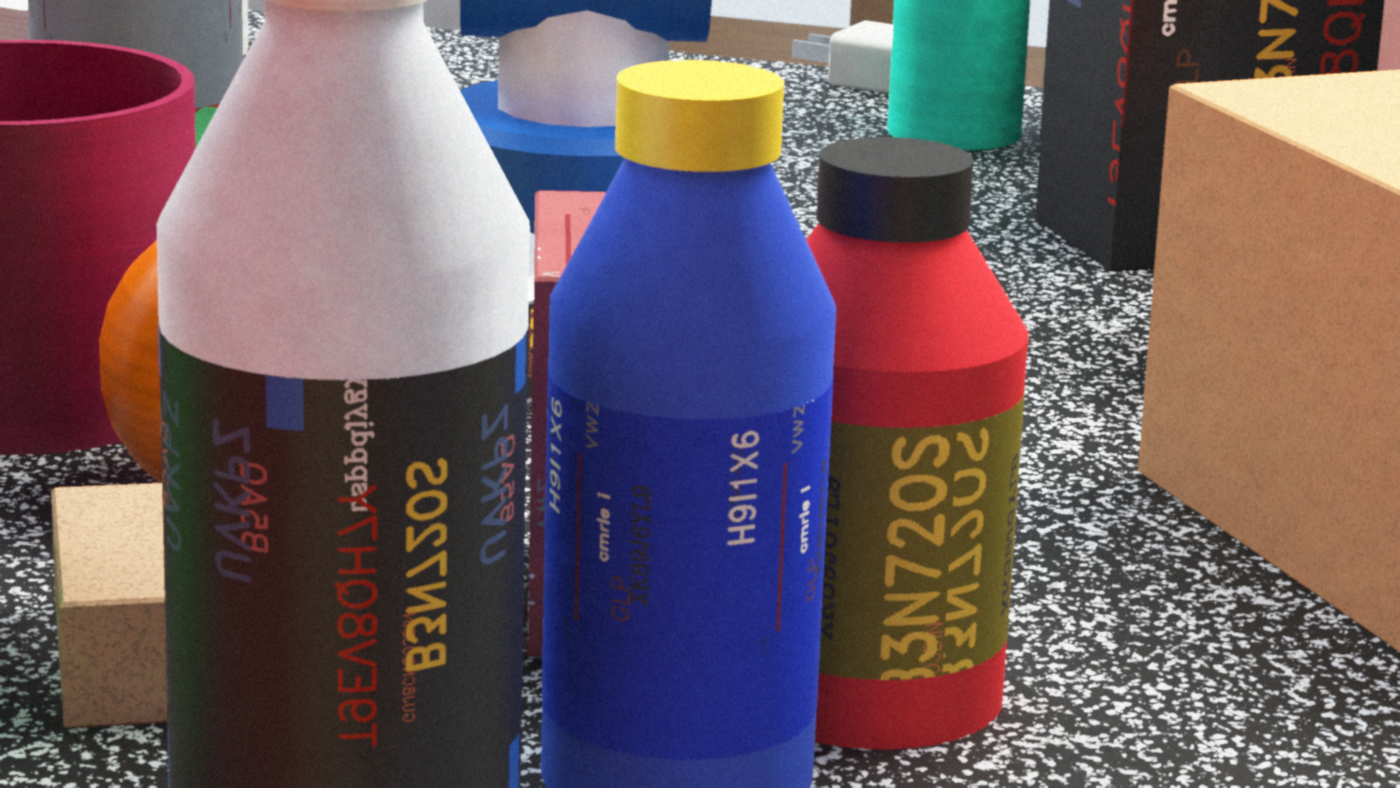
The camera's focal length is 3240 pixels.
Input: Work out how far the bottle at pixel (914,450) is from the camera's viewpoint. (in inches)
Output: 24.3 in
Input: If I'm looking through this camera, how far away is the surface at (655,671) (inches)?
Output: 23.3 in
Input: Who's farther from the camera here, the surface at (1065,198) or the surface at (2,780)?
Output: the surface at (1065,198)
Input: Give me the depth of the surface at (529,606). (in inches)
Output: 26.4 in
